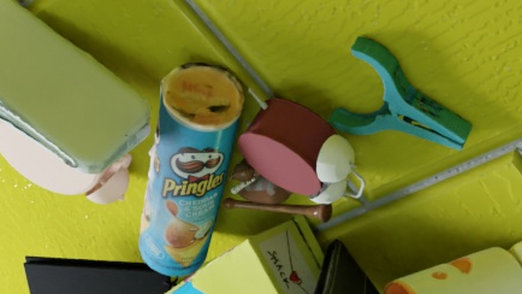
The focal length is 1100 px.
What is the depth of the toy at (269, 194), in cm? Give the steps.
Endpoints: (223, 199), (331, 215)
Real size ≈ 10.1 cm
Size in pixels = √((331 − 223)² + (215 − 199)²) = 109 px
Distance from the camera = focal length × real size / size in pixels = 1100 × 10.1 / 109 = 101.9 cm
